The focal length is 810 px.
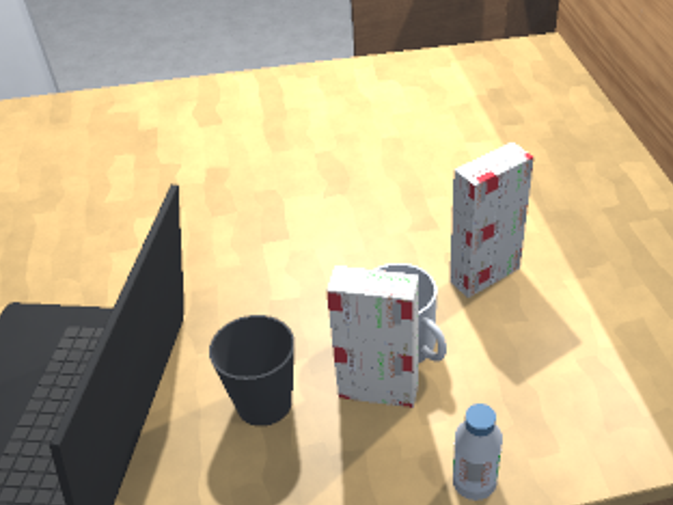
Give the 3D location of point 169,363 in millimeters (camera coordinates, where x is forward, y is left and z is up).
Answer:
(1007, 202, -136)

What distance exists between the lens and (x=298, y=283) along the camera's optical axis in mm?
1095

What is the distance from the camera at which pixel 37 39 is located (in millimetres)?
2737

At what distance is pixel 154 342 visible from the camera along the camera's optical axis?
3.029 feet

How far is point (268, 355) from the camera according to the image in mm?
944

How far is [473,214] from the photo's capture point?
956 mm

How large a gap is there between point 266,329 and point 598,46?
83.8 centimetres

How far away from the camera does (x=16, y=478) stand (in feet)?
2.911

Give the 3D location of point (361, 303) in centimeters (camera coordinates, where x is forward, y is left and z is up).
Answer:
(82.8, -2.6, -5.2)

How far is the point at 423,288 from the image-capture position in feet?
3.228

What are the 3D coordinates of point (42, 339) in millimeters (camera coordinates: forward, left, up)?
(1036, 360, -109)

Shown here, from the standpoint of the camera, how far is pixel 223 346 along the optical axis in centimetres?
91.0

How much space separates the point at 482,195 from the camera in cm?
94.5
